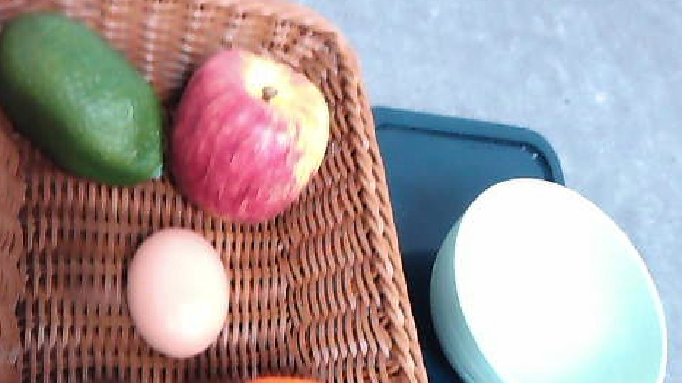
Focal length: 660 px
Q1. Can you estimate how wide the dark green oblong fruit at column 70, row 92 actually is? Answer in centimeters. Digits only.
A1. 5.4

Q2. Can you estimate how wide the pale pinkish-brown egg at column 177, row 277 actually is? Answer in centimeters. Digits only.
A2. 4.3

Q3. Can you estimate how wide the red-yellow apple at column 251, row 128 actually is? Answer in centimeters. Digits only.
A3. 6.7

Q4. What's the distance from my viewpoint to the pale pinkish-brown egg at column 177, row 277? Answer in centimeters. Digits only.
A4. 27.7

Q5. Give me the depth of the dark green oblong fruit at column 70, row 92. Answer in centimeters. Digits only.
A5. 27.2

